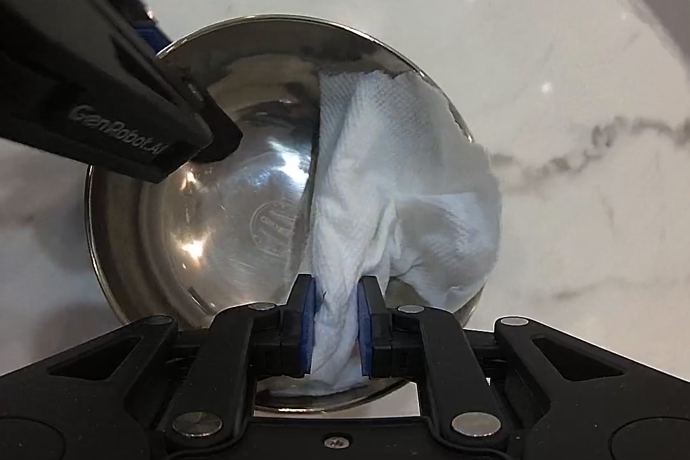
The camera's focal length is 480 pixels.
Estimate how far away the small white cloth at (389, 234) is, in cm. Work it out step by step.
Actual size ~ 5.3 cm
Endpoints: (310, 229), (498, 243)
Size in the image = sqrt((498 - 310)**2 + (243 - 229)**2) = 189 px
Depth = focal length * actual size / size in the image = 480 * 5.3 / 189 = 13.5 cm
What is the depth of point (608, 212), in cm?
26.4
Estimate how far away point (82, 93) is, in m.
0.065
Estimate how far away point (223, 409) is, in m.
0.058
